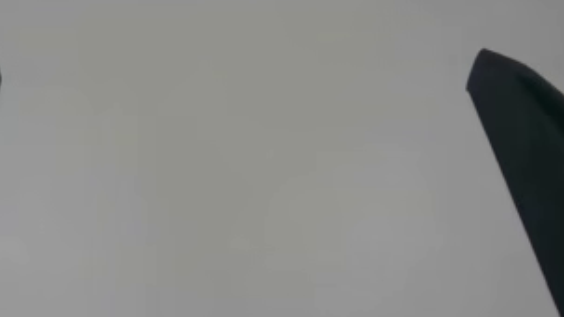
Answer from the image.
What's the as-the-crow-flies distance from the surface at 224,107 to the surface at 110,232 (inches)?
3.7 inches
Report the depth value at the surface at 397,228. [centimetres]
27.4 centimetres
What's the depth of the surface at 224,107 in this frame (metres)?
0.313 metres
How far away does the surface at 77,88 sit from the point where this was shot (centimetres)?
31.2 centimetres
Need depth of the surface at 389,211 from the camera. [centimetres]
27.9 centimetres
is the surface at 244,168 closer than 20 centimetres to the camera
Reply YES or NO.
NO
